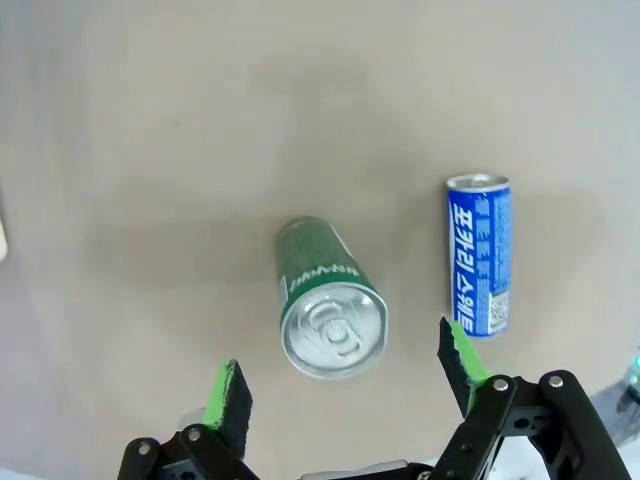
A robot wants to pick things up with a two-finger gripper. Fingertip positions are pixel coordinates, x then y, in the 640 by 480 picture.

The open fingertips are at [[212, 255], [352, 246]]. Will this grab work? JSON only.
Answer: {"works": false, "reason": "finger_hits_object"}

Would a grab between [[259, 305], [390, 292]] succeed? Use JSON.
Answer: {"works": true}

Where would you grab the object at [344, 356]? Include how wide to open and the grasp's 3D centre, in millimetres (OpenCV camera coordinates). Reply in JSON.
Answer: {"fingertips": [[262, 327], [391, 283]], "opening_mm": 74, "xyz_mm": [4, 31, 191]}

